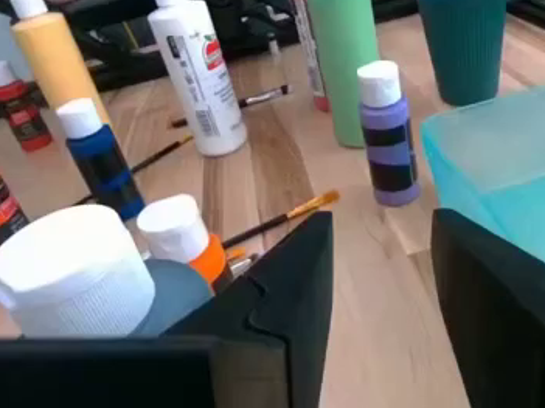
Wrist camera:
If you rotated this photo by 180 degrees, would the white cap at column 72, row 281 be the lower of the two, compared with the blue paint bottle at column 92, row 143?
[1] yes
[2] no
2
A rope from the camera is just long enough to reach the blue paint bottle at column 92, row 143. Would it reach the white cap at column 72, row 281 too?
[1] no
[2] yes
2
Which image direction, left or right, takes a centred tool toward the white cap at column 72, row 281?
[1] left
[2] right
1
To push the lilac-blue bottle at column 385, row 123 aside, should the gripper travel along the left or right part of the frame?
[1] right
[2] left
1
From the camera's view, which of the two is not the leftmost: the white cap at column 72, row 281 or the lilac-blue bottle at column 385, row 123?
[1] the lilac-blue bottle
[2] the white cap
1
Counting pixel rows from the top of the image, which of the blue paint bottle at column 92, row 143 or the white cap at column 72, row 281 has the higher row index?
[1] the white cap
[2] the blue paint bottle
1
